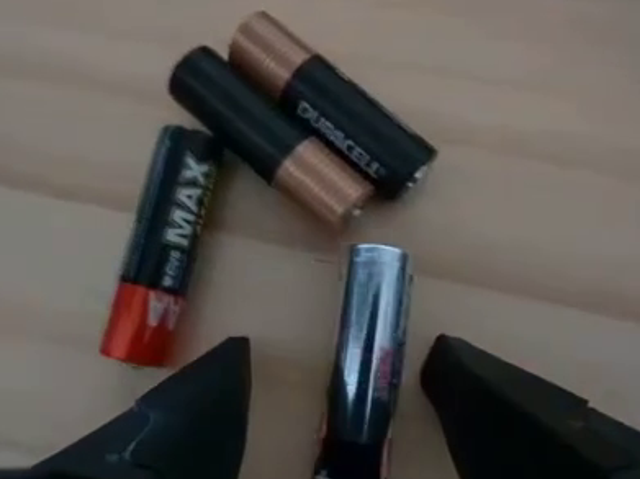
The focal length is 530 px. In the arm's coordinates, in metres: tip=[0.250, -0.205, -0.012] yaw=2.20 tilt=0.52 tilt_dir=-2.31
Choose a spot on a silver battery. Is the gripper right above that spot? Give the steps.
Silver battery: at (362, 373)
Going straight down, the gripper lands at: (344, 356)
Offset right in the picture ≈ 0.004 m
Offset up in the picture ≈ -0.003 m
Picture right, in the arm's axes = (cos(yaw), sin(yaw)) = (cos(2.20), sin(2.20)) = (-0.589, 0.808)
Picture up, in the arm's axes = (-sin(yaw), cos(yaw)) = (-0.808, -0.589)
Move = offset right × picture right + offset up × picture up = 0.004 × (-0.589, 0.808) + (-0.003) × (-0.808, -0.589) = (0.000, 0.005) m
Target = tip + move = (0.250, -0.205) + (0.000, 0.005) = (0.250, -0.200) m
Distance to move = √(0.000² + 0.005²) = 0.005 m
Lined up (within 0.02 m)? 0.005 < 0.02, so yes
